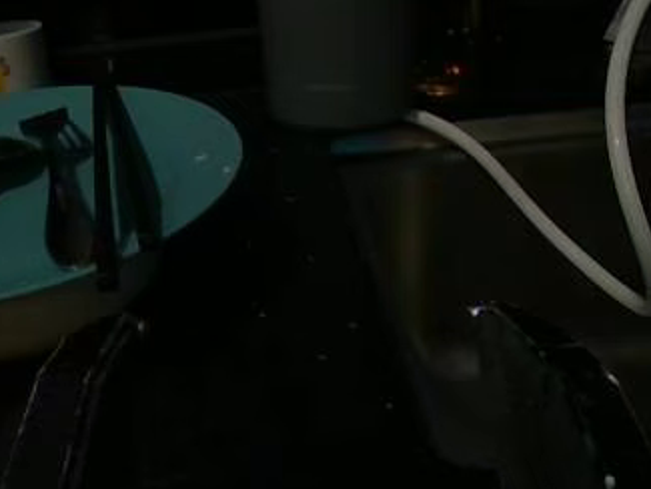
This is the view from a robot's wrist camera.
Estimate the true distance between point (x=301, y=281) and point (x=207, y=423).
Options: 2.8 inches | 4.5 inches | 1.7 inches | 7.1 inches
4.5 inches
What's the distance to point (x=321, y=3) from the camera position?
Options: 21.8 inches | 14.3 inches
21.8 inches
What's the depth to point (x=189, y=167)?
Options: 29.5 inches | 58.8 inches | 117.3 inches | 14.8 inches
14.8 inches
I want the one farther from the camera, point (x=19, y=223) or point (x=207, y=423).
Options: point (x=19, y=223) | point (x=207, y=423)
point (x=19, y=223)
In terms of depth, which comes first from the camera: point (x=301, y=281) or point (x=89, y=245)?
Options: point (x=89, y=245) | point (x=301, y=281)
point (x=89, y=245)
Any idea how far point (x=189, y=167) is from point (x=321, y=3)?
Options: 4.6 inches | 9.0 inches | 34.0 inches | 17.5 inches
9.0 inches
